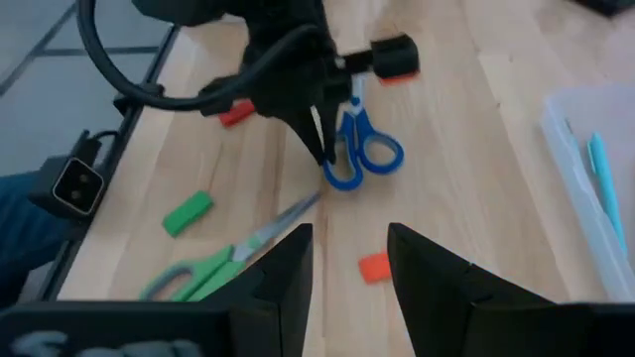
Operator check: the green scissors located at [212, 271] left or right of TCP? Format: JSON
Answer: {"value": "left"}
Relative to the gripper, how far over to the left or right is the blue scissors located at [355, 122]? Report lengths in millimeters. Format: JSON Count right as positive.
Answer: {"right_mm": 27}
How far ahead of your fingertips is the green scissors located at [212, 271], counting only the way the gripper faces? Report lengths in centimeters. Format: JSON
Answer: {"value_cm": 12.7}
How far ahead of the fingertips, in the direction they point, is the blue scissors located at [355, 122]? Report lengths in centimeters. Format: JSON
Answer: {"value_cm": 24.1}
